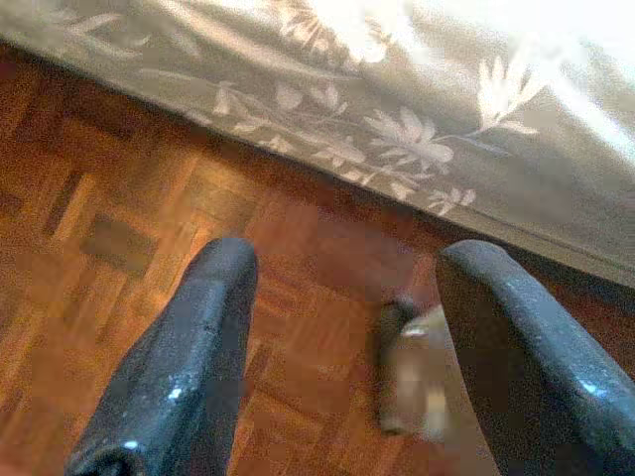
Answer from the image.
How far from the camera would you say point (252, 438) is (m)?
0.677 m

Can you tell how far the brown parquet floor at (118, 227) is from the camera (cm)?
70.1 cm

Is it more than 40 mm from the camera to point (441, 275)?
yes

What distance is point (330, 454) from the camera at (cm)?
66.3 cm

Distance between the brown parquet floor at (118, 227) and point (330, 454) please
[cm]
53.9 cm

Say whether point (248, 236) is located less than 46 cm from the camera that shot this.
no

